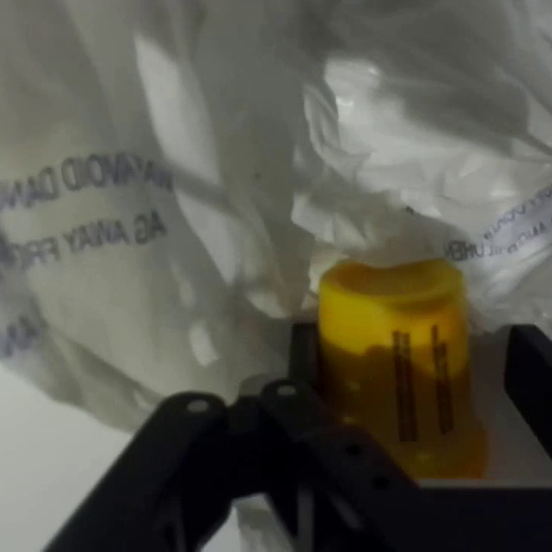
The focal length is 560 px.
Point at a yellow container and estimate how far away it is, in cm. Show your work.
Pixel: (394, 309)
Opposite edges: (322, 374), (467, 367)
Apparent size = √((467 − 322)² + (374 − 367)²) = 145 px
Physical size ≈ 3.5 cm
Distance from the camera = focal length × physical size / apparent size = 560 × 3.5 / 145 = 13.5 cm
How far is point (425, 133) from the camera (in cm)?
13.8
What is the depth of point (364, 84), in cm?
13.5
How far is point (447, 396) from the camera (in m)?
0.13
